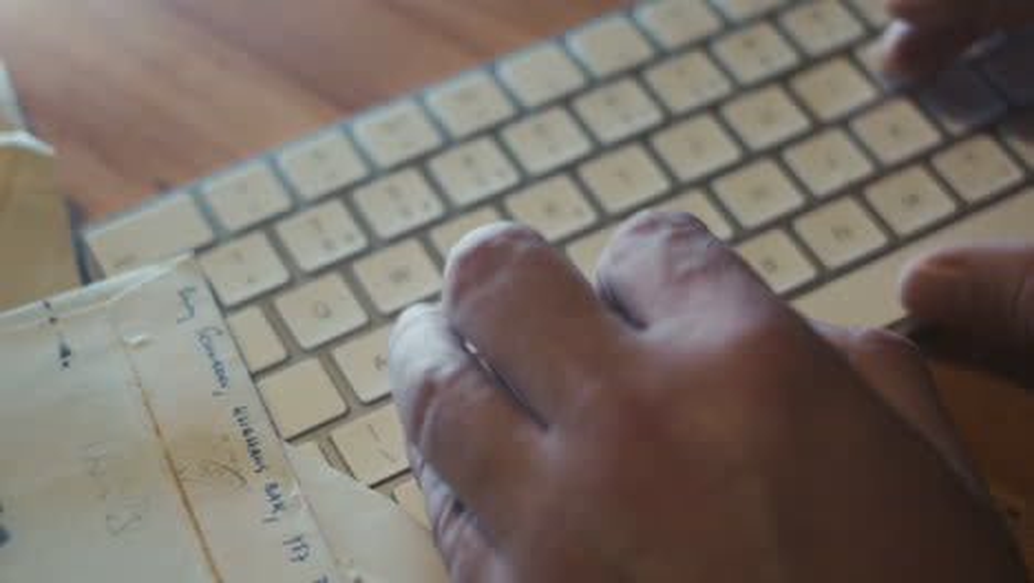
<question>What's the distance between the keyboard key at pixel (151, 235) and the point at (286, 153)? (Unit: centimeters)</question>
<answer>3.5</answer>
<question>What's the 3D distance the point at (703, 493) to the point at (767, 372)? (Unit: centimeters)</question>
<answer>2.3</answer>
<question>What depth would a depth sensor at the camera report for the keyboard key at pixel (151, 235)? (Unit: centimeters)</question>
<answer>32.5</answer>
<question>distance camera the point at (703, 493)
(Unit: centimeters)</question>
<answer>25.5</answer>
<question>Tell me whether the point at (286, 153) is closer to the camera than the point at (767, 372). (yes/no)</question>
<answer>no</answer>
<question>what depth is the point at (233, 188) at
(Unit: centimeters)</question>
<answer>33.3</answer>
